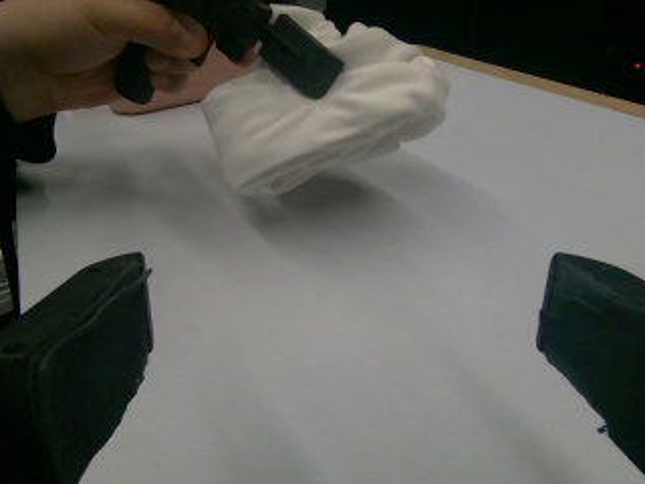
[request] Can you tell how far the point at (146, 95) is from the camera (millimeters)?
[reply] 278
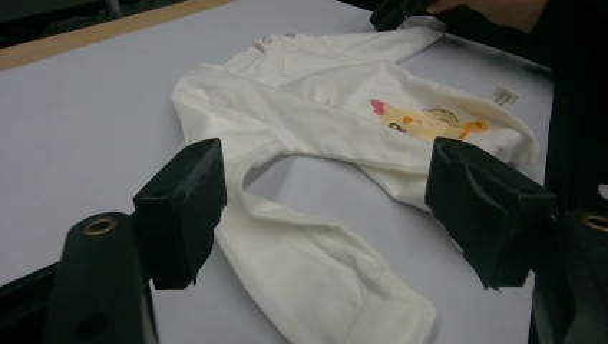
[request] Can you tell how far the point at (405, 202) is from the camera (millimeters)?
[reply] 245
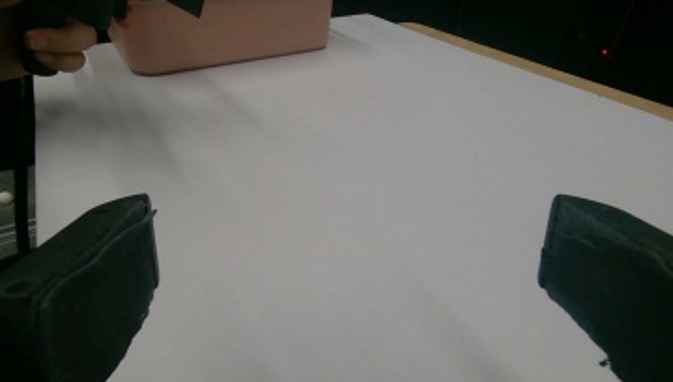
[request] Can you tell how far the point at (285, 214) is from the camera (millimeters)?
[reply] 246
